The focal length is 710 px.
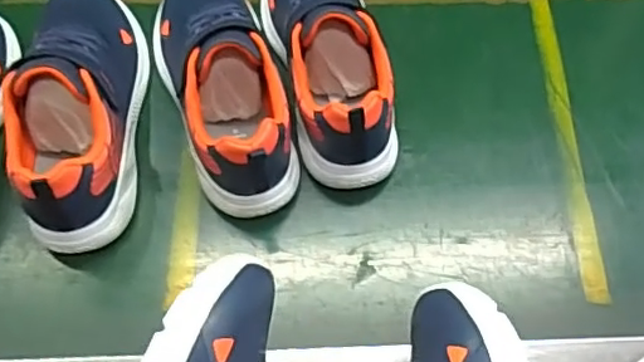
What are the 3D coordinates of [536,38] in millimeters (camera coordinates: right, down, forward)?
(216, -144, 697)

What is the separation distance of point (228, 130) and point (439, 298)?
0.853 ft

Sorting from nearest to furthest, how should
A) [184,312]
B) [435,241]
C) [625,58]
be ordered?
[184,312], [435,241], [625,58]

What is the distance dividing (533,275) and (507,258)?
0.086ft

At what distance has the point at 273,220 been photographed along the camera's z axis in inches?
24.81

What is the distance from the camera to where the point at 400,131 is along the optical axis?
655 millimetres

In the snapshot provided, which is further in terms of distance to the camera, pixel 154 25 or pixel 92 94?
pixel 154 25

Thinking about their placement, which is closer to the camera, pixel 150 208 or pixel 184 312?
pixel 184 312

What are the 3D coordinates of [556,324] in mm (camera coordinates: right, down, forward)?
(195, 120, 581)

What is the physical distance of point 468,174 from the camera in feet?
2.092

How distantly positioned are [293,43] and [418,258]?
21.0 cm

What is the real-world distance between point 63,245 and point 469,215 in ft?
1.117

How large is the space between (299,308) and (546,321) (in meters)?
0.205

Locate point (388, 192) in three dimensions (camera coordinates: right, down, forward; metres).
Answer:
(0.060, 0.011, 0.633)

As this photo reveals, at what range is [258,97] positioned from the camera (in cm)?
62.1

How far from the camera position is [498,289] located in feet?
1.934

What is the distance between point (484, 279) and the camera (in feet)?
1.946

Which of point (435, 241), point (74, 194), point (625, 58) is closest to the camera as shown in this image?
point (74, 194)

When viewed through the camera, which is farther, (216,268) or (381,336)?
(381,336)

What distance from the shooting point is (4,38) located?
666 mm

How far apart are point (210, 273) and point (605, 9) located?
1.703 ft

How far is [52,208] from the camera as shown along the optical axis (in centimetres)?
54.7

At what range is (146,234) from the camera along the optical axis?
0.626 metres
